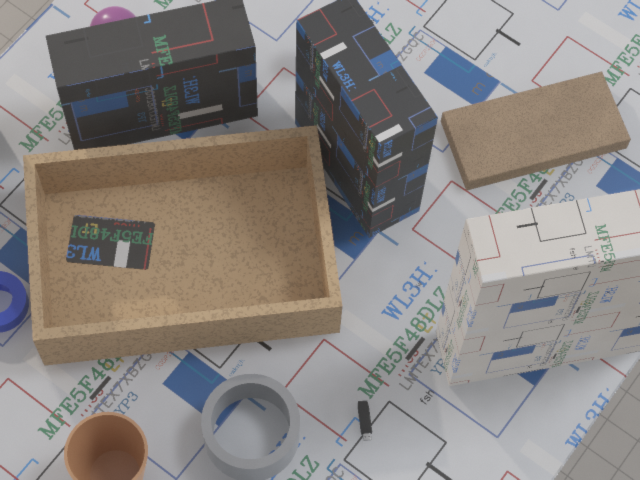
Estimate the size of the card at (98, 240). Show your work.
True size ~ 8.5 cm
Endpoints: (70, 238), (151, 246)
Size in the image = sqrt((151 - 70)**2 + (246 - 238)**2) = 81 px
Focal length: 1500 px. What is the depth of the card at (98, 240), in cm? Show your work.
Distance from the camera = focal length * true size / size in the image = 1500 * 8.5 / 81 = 157.4 cm
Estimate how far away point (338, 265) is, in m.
1.56
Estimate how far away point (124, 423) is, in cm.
141.2
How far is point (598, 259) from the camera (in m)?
1.26
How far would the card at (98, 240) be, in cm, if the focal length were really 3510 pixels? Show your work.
Distance from the camera = focal length * true size / size in the image = 3510 * 8.5 / 81 = 368.3 cm
